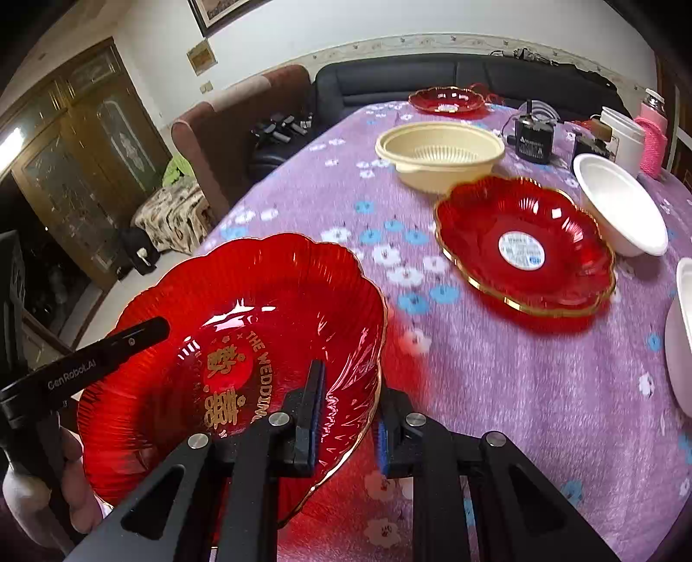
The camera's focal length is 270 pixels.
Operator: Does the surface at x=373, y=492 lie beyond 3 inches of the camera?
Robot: Yes
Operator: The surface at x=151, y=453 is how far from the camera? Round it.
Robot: Approximately 5 inches
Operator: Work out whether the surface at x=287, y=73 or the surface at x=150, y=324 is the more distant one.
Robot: The surface at x=287, y=73
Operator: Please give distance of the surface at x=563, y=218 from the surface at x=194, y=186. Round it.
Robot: Approximately 81 inches
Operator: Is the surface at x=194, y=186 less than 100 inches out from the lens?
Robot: Yes
